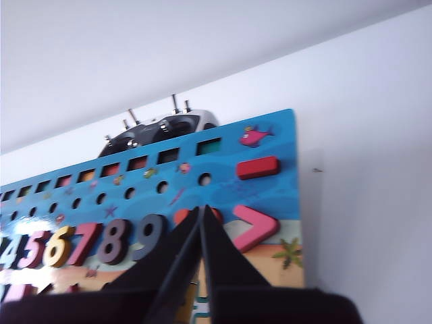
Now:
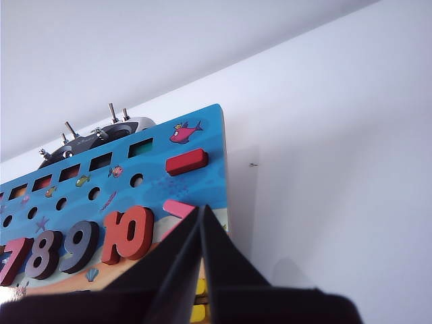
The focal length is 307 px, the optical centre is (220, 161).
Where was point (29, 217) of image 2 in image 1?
[98, 202]
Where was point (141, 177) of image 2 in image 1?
[208, 176]
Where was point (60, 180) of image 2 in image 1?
[127, 169]
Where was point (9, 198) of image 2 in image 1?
[77, 181]
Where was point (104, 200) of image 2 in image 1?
[173, 195]
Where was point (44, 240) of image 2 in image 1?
[114, 228]
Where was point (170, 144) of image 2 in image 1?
[239, 147]
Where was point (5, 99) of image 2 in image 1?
[64, 78]
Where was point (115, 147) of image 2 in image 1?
[182, 143]
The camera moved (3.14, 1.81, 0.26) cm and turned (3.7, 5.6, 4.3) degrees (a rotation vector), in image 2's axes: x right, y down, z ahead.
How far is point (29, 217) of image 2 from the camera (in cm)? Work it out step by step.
Same point in image 1: (98, 202)
Lens distortion: small
With the camera's turn undone = (98, 202) rotated by (-3.7, -5.6, -4.3) degrees = (64, 235)
Disparity in x = 64 − 29 = 35 px
Pixels from centre = 64 − 220 = -156 px
Depth = (focal length × move right − pixels from centre × move ahead) / disparity = (307 × 3.14 − (-156) × 0.26) / 35 = (963.98 − (-40.56)) / 35 = 1004.54 / 35 = 28.7 cm
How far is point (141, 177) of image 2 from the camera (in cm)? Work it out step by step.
Same point in image 1: (208, 176)
Lens distortion: small
With the camera's turn undone = (208, 176) rotated by (-3.7, -5.6, -4.3) degrees = (180, 198)
Disparity in x = 180 − 141 = 39 px
Pixels from centre = 180 − 220 = -40 px
Depth = (focal length × move right − pixels from centre × move ahead) / disparity = (307 × 3.14 − (-40) × 0.26) / 39 = (963.98 − (-10.4)) / 39 = 974.38 / 39 = 25.0 cm
